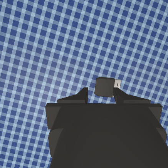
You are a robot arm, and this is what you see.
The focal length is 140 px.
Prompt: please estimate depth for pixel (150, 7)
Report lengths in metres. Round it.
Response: About 0.23 metres.

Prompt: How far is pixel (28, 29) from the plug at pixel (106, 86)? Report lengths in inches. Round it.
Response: Approximately 6 inches.

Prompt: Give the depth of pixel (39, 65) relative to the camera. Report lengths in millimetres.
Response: That's 252 millimetres.

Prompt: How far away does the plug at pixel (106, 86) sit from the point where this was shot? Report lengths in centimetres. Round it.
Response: It's 25 centimetres away.

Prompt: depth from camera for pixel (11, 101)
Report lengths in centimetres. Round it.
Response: 26 centimetres or so.

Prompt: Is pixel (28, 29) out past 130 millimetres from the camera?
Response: yes

